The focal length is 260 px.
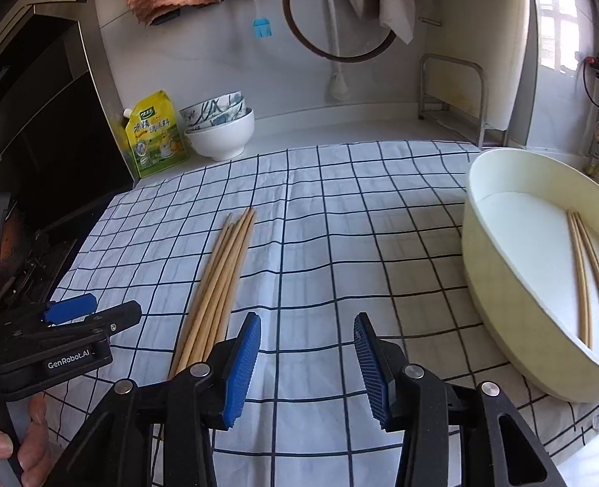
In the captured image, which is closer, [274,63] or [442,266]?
[442,266]

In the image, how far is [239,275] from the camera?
0.794 feet

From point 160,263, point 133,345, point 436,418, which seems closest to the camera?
point 436,418

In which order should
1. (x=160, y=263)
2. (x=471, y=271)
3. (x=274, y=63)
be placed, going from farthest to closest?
(x=274, y=63) → (x=160, y=263) → (x=471, y=271)

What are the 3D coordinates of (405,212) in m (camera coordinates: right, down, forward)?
(0.118, -0.036, 0.275)

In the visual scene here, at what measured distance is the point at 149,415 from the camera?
0.059 meters

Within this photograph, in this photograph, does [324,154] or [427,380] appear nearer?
[427,380]

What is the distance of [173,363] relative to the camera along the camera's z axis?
18.0 centimetres

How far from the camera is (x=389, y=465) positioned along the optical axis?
0.105 m

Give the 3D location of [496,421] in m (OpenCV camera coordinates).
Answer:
(0.054, 0.048, 0.043)

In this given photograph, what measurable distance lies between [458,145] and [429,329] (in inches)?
12.89

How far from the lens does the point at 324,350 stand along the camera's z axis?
17.6cm

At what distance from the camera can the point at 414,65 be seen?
1.446ft

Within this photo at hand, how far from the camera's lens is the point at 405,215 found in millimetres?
271

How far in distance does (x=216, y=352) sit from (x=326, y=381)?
0.101 meters

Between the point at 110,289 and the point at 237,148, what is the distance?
0.319 metres

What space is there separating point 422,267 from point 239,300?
0.540 ft

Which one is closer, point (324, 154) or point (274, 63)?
point (324, 154)

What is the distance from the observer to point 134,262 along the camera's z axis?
289 millimetres

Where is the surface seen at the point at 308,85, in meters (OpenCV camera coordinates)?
(0.016, -0.333, 0.478)

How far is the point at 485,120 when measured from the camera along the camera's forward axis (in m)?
0.315

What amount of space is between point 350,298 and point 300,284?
0.046 metres

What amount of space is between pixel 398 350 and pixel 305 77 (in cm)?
54.1
